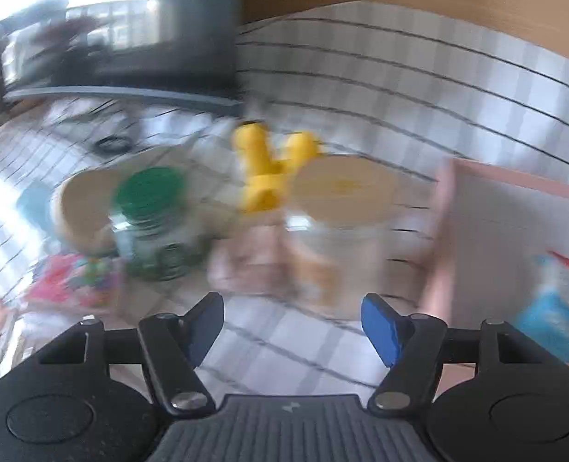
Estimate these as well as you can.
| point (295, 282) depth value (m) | 0.29 |
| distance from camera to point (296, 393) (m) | 0.22 |
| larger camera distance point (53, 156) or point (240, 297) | point (53, 156) |
